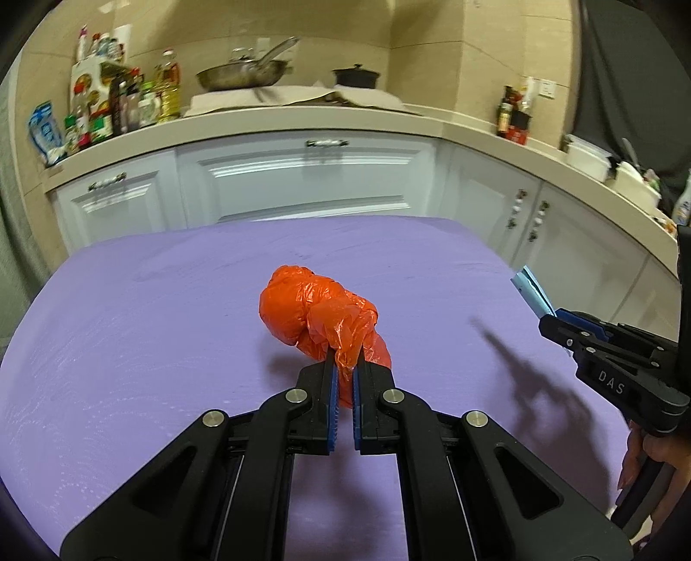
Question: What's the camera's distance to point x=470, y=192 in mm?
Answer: 744 mm

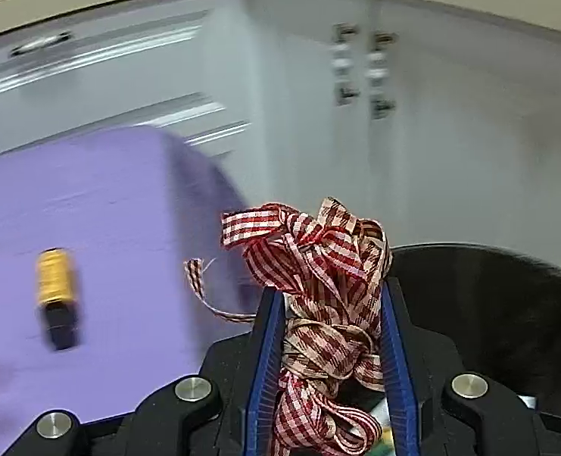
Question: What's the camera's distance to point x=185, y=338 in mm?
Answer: 249 mm

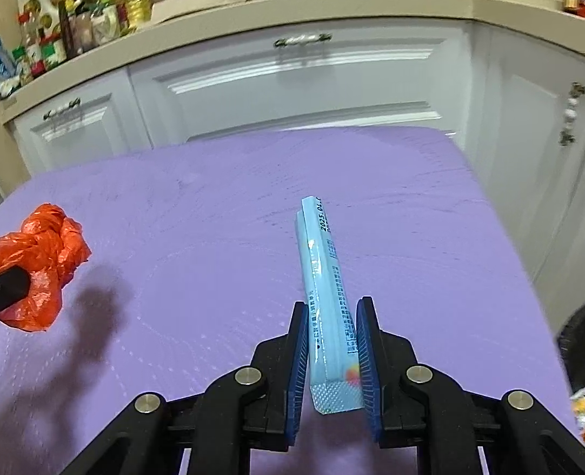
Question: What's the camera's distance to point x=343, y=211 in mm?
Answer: 267 mm

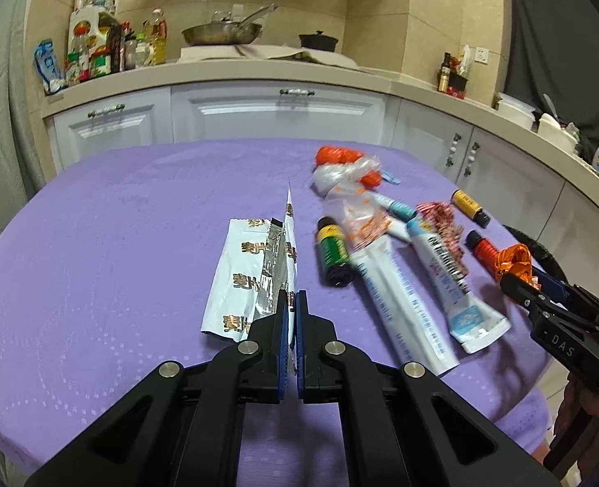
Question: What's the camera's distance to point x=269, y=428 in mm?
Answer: 106 mm

